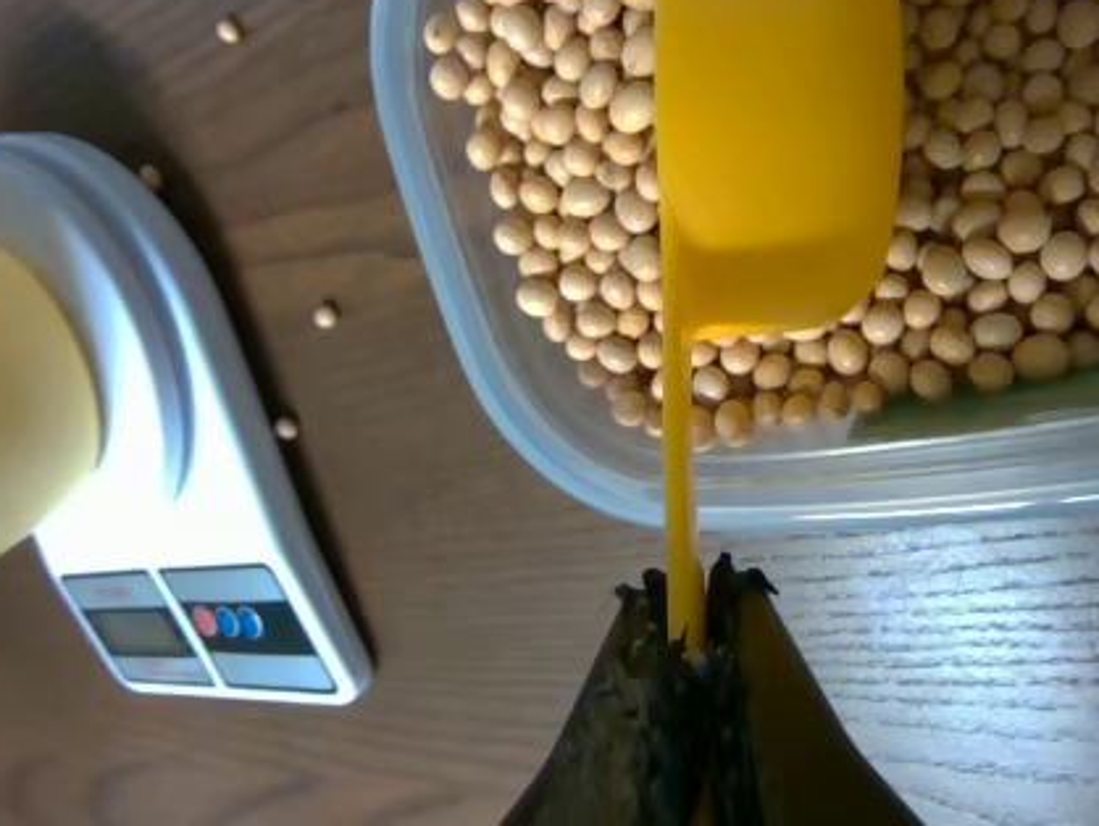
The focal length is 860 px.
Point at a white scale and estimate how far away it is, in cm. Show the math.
Location: (180, 545)
Edge pixels: (8, 135), (243, 698)
Span in the image = √((243 − 8)² + (698 − 135)²) = 610 px
Physical span ≈ 21.7 cm
Distance from the camera = focal length × physical span ÷ span in the image = 860 × 21.7 ÷ 610 = 30.6 cm
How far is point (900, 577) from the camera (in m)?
0.208
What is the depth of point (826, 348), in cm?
14.3
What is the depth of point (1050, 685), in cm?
19.9
